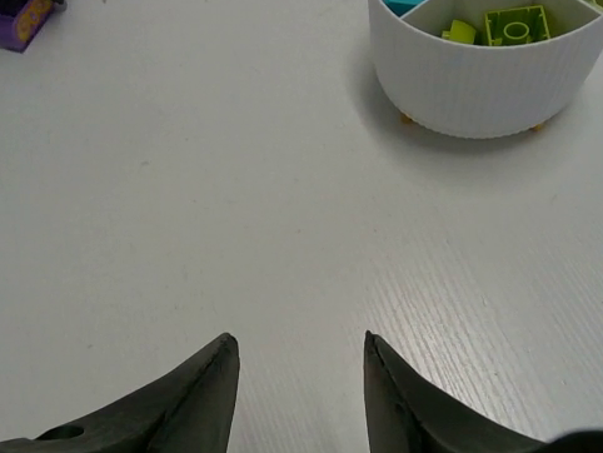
Prompt: you're the gripper. is the lime green lego near (513,26) less than 100 millimeters from your fingertips? (Y/N)
Response: N

